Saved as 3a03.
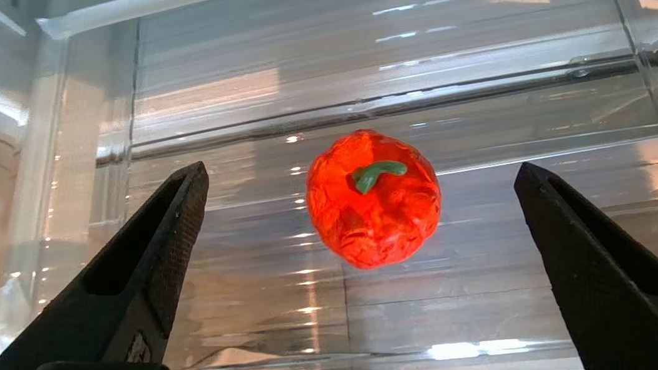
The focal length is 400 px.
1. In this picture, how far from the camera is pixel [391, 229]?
Its depth is about 20.1cm.
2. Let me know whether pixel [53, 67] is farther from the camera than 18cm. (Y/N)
Y
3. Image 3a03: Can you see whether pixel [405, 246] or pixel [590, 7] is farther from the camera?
The farther one is pixel [590, 7].
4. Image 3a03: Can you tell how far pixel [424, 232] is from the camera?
I'd say 20.7cm.
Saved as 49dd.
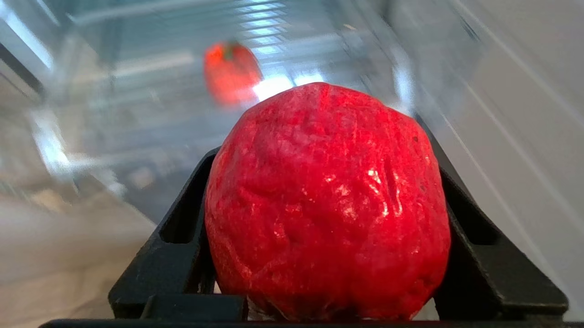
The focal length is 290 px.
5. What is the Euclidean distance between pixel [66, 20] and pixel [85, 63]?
Looks like 5.9cm.
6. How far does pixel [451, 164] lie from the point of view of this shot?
34.0cm, roughly.
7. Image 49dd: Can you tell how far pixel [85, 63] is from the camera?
About 45.2cm.
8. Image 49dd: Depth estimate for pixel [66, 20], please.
I'd say 41.9cm.
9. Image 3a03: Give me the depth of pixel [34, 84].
Approximately 28.9cm.
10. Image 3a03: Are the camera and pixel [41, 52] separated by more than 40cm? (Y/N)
N
